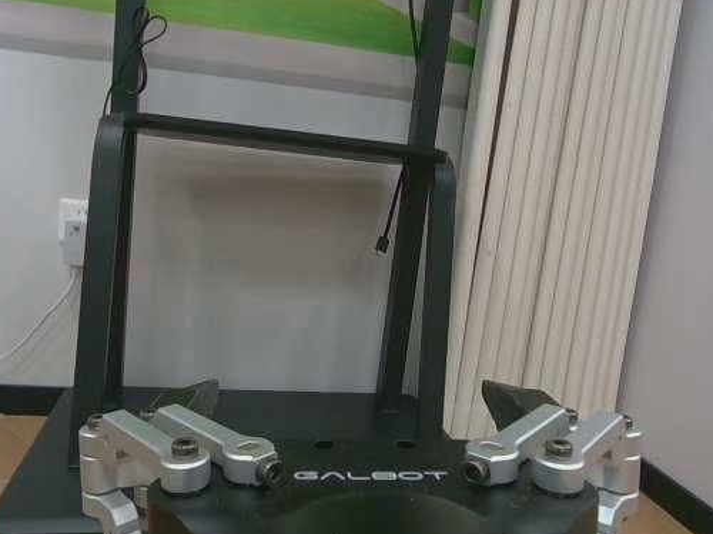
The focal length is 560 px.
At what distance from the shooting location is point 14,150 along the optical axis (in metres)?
0.978

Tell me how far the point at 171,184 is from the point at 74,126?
0.660ft

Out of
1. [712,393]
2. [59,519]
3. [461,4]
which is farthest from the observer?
[461,4]

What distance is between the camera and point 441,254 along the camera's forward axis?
0.912m

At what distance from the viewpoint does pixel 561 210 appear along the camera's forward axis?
3.512ft

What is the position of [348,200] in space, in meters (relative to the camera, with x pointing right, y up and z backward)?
(-0.018, 0.135, -1.130)

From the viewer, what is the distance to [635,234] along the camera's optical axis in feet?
3.637

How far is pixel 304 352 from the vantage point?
1.170 metres

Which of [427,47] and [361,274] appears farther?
[361,274]

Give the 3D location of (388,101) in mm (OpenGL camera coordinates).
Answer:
(62, 329, -1111)

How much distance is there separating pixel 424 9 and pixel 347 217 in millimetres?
411

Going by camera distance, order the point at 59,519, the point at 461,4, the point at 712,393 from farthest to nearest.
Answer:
the point at 461,4 > the point at 712,393 > the point at 59,519

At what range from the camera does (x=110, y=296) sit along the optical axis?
0.773 meters

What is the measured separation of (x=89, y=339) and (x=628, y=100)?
101.3cm

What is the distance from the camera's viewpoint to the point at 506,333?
108.1 centimetres

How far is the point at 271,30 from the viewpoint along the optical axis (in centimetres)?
103.7

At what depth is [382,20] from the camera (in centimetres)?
107.8

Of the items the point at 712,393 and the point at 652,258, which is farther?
the point at 652,258

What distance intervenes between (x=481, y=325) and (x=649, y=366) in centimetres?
35.2

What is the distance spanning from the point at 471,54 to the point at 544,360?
62.5cm

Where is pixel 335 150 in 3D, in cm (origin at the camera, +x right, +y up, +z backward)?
(-3.2, 17.4, -82.9)

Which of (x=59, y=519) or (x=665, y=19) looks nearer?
(x=59, y=519)

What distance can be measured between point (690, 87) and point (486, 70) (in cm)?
38.9
